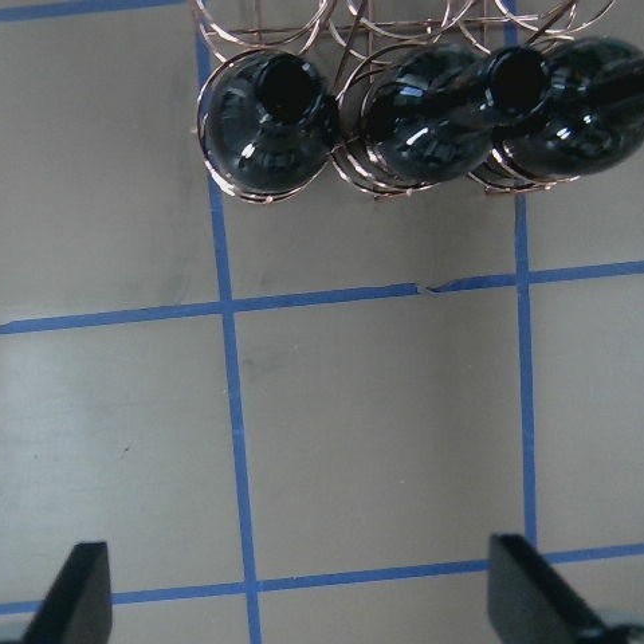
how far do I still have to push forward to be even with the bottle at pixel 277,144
158 millimeters
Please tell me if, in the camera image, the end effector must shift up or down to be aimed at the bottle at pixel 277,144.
up
